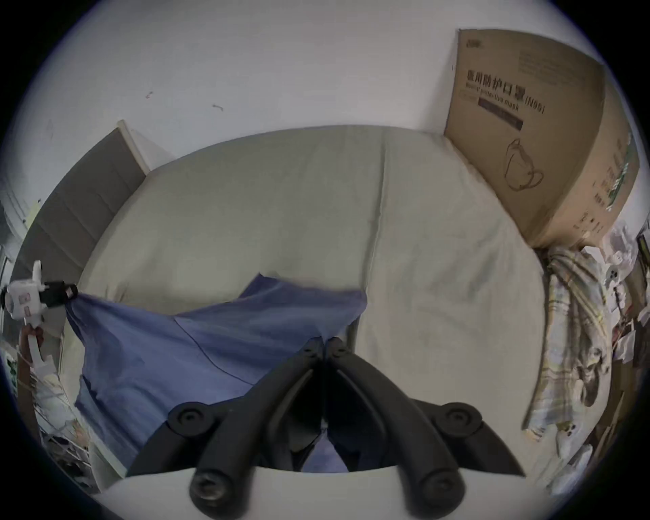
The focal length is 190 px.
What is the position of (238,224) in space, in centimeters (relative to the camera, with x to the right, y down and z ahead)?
(-16.5, -6.7, 33.9)

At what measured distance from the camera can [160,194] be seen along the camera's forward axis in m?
0.483

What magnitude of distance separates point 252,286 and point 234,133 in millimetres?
744

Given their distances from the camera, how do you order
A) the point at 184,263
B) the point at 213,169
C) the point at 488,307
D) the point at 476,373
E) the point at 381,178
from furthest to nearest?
the point at 213,169, the point at 381,178, the point at 184,263, the point at 488,307, the point at 476,373

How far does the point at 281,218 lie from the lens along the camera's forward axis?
336 millimetres

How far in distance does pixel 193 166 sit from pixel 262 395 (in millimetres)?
796

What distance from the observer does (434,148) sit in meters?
0.487

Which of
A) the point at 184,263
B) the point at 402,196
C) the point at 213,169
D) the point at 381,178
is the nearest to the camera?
the point at 184,263

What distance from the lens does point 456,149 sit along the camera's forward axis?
0.501 m

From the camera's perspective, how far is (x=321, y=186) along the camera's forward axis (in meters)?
0.383

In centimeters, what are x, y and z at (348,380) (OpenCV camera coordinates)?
(1.0, 5.0, 7.0)

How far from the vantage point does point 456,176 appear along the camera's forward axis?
394 mm

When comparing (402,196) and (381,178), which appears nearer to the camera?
(402,196)

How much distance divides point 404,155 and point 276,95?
515 millimetres

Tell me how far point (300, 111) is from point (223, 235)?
0.586 m

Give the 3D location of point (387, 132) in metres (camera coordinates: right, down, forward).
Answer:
(0.219, -0.449, 0.558)

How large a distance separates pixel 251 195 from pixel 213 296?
0.234m

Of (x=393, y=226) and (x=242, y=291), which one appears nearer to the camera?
(x=242, y=291)

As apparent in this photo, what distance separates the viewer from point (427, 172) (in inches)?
15.80

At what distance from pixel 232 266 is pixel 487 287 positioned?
16.25 inches

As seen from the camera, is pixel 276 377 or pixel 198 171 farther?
pixel 198 171

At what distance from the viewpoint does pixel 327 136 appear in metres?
0.548

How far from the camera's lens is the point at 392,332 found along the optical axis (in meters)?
0.217
